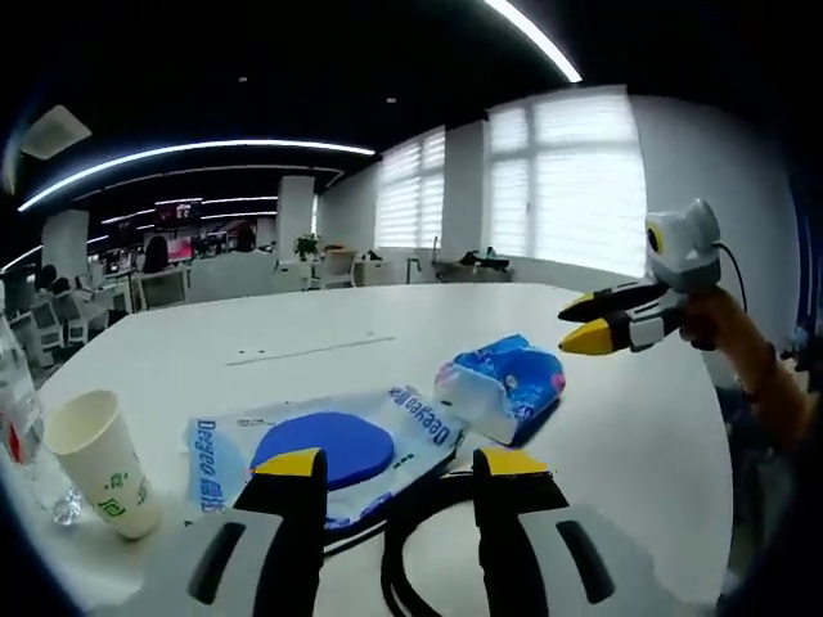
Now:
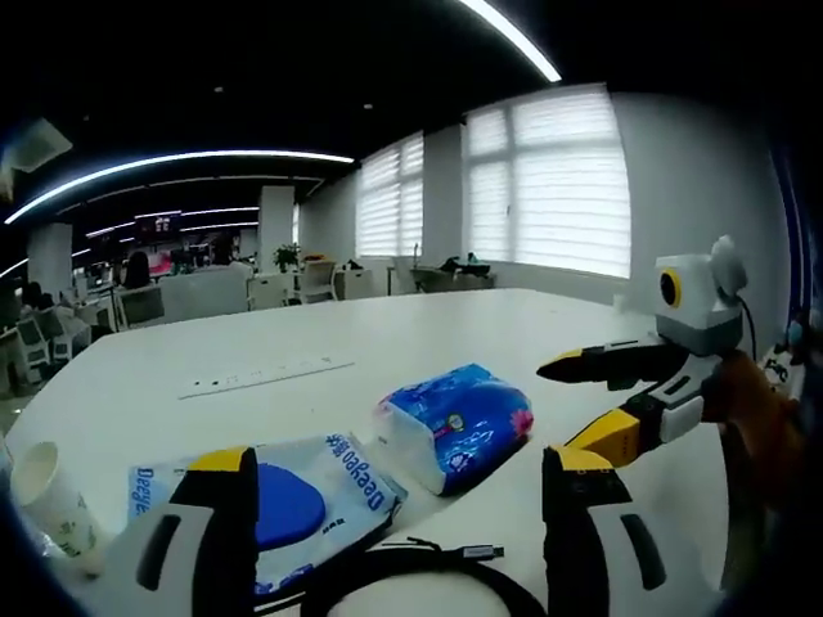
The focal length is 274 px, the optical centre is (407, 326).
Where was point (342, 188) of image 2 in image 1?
[362, 180]
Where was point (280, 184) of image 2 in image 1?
[300, 174]
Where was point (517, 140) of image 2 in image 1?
[538, 138]
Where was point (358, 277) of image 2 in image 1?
[377, 267]
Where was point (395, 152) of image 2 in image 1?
[416, 145]
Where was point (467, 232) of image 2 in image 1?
[486, 226]
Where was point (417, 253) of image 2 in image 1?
[436, 246]
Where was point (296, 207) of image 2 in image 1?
[315, 197]
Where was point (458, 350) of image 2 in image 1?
[492, 330]
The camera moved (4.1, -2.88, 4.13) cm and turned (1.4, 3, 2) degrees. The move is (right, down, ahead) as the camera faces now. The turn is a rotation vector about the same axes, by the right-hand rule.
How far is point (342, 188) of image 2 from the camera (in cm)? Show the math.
Same point in image 1: (362, 180)
Lens distortion: too large to triangulate
Estimated depth ≈ 506.4 cm
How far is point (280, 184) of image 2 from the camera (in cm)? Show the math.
Same point in image 1: (300, 174)
Lens distortion: too large to triangulate
Estimated depth ≈ 523.8 cm
